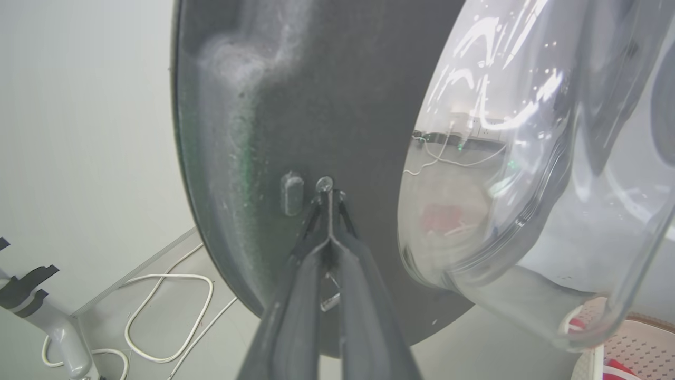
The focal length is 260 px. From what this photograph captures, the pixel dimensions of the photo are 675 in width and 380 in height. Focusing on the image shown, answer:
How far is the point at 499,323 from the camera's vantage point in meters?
0.548

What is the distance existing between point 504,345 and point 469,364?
0.281ft

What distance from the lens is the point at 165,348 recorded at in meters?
0.654

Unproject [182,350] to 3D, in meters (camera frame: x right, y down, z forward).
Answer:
(-0.390, 0.424, 0.643)

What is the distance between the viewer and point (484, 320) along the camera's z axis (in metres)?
0.557

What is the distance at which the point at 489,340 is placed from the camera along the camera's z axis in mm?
525

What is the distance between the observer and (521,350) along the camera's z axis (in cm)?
50.1

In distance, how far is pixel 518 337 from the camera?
0.519 metres

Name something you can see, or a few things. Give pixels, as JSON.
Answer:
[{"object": "tiny clear nub", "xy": [324, 183]}, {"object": "small oval bump", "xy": [292, 193]}, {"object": "washing machine door", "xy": [316, 106]}]

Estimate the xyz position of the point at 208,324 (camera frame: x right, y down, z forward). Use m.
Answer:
(-0.342, 0.380, 0.687)

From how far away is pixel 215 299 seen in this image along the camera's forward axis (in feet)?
2.457

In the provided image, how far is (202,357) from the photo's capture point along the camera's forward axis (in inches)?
24.61
